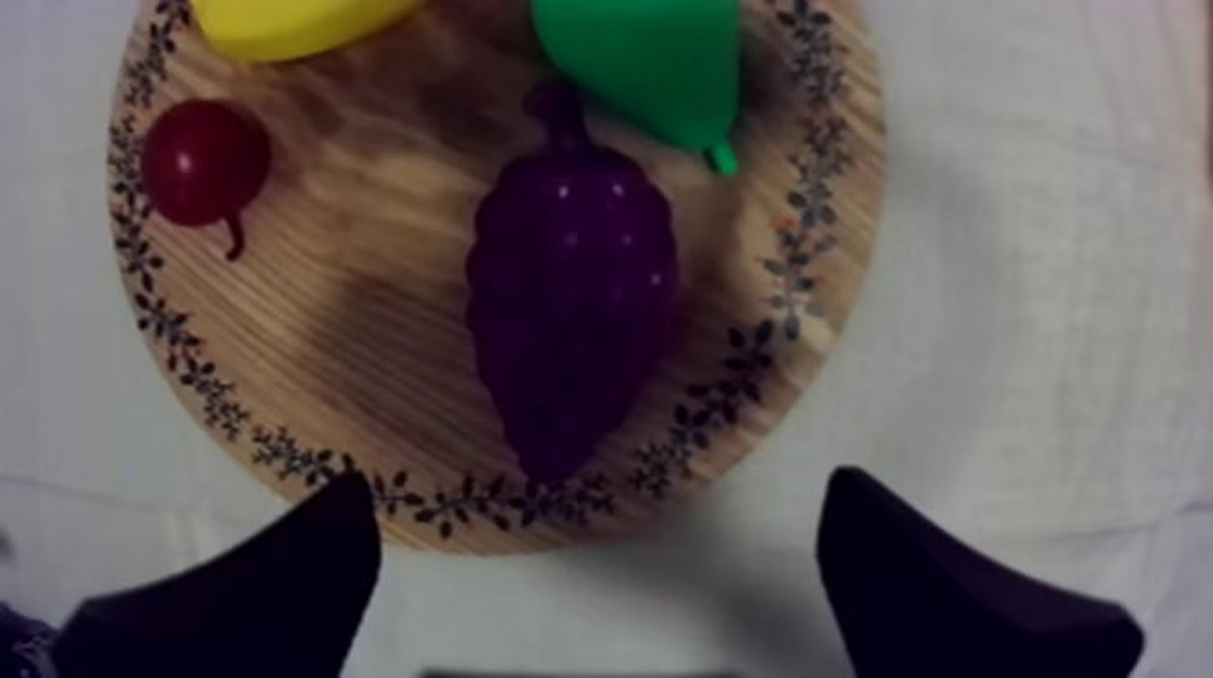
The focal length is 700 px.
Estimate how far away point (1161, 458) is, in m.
0.256
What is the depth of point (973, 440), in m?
0.255
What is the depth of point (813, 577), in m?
0.268
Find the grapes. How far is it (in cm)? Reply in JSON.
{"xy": [571, 307], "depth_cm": 19.6}
